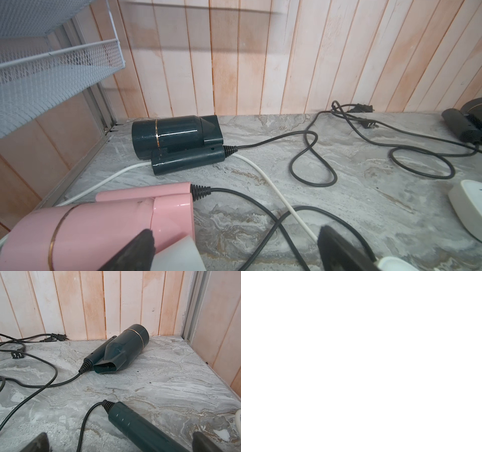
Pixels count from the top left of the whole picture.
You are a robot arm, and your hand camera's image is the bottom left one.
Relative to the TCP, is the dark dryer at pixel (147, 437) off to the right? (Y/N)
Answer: Y
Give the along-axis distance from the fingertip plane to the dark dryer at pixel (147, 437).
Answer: 66 mm
